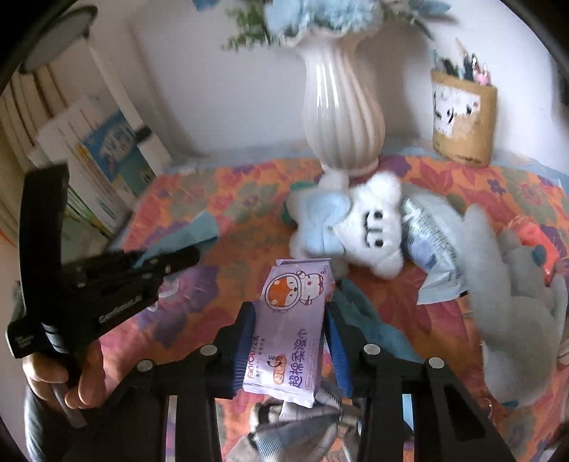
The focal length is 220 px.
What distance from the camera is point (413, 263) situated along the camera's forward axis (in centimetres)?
15.2

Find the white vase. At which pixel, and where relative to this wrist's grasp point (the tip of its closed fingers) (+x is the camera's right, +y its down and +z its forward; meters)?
(341, 106), offset (0.050, -0.175, 0.040)

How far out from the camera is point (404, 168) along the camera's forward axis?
0.218m

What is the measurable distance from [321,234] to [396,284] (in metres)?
0.068

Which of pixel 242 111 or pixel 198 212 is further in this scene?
pixel 242 111

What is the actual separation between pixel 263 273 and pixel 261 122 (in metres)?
0.275

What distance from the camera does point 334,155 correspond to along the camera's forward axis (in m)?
0.211

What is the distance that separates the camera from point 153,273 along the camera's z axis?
132mm

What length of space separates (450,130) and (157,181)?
0.471 m

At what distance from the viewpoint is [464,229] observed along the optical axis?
0.093m

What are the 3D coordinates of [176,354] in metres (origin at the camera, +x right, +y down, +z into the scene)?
(-0.096, 0.088, 0.159)

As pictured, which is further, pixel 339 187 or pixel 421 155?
pixel 421 155

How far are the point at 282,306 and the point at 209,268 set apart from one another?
0.120 metres

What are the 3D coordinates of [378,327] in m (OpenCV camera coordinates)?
(0.055, 0.045, 0.119)

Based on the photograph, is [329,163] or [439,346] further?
[329,163]

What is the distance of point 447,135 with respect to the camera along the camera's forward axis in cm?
19.4

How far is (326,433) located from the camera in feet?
0.258

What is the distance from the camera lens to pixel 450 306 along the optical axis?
123 mm
